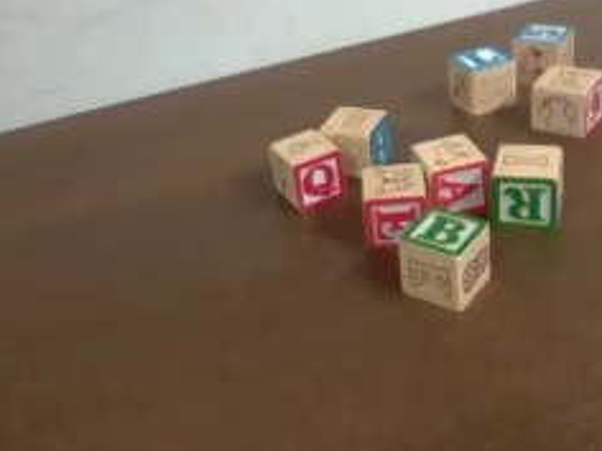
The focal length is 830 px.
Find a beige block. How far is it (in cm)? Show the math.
Location: (570, 90)
Edge pixels: (567, 67), (567, 133)
Span in pixels = 133 - 67 = 66 px
True span: about 3.7 cm
Distance from the camera = focal length * true span / span in pixels = 830 * 3.7 / 66 = 46.5 cm
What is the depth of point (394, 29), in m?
0.639
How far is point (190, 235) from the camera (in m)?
0.455
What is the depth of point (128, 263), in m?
0.444
